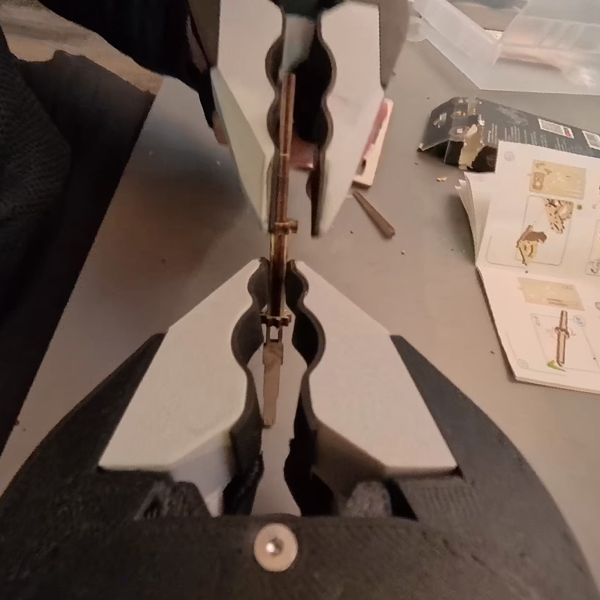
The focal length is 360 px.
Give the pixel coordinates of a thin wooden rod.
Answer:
(282, 168)

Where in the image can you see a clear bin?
[548,19]

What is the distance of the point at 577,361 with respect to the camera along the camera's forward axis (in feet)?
0.76

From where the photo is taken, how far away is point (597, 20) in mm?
420

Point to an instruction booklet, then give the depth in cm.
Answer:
[595, 262], 27.4 cm

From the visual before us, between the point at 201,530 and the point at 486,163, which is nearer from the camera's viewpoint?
the point at 201,530

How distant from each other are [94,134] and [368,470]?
31.8 cm

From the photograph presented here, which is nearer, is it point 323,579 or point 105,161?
point 323,579

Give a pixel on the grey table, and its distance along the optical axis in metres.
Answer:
[385, 285], 0.242 metres

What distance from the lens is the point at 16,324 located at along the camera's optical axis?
17.9 cm

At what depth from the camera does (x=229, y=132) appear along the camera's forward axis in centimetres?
13.5

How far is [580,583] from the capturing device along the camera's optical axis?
5.3 centimetres

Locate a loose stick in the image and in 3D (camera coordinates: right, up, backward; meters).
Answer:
(373, 215), at (0.054, 0.064, -0.276)

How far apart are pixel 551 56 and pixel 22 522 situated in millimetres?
615

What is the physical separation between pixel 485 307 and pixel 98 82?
0.37m

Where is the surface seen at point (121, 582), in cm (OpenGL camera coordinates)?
(-2.3, -3.6, -4.5)

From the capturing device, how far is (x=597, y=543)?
0.567 feet

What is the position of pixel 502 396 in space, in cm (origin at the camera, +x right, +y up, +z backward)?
(11.1, -5.4, -20.9)

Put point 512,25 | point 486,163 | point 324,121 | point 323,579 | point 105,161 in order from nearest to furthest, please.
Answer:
point 323,579 < point 324,121 < point 105,161 < point 486,163 < point 512,25

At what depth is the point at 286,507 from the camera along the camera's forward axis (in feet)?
0.51

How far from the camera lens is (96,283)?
0.20m

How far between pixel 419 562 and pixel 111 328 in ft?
0.59

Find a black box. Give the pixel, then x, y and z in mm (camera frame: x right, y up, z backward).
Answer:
(502,131), at (184, 154, -342)
